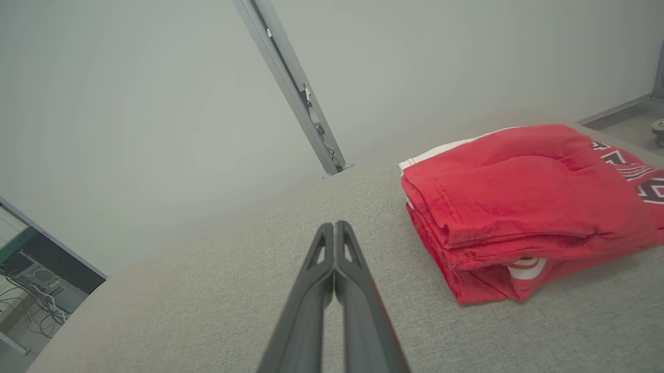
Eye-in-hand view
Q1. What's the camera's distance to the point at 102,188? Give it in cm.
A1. 80.6

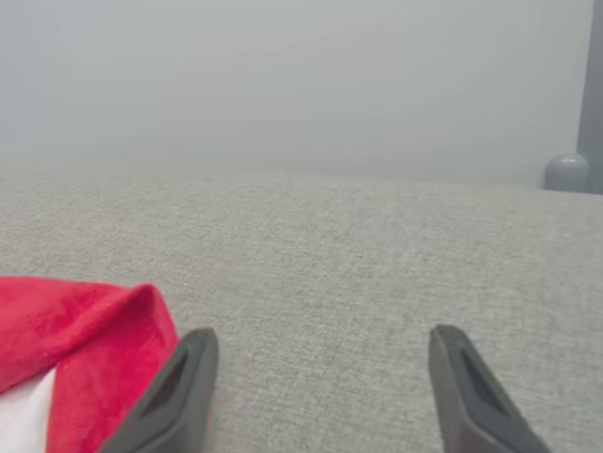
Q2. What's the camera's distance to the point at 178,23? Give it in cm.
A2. 62.4

